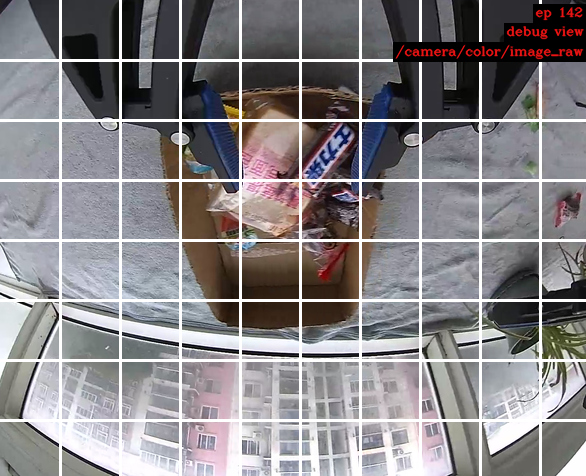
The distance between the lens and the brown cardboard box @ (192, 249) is 9.3 inches.
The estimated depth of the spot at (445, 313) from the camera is 15.9 inches.
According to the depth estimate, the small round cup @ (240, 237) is 10.5 inches from the camera.
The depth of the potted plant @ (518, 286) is 13.2 inches.
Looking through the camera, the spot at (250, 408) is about 13.4 inches away.
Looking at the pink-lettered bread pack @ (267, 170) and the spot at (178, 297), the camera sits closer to the pink-lettered bread pack @ (267, 170).
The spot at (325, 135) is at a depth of 6.7 inches.
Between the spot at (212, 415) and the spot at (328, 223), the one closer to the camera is the spot at (328, 223).
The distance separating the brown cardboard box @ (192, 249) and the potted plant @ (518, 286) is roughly 21.1 inches.
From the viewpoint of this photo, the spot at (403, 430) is 12.3 inches away.
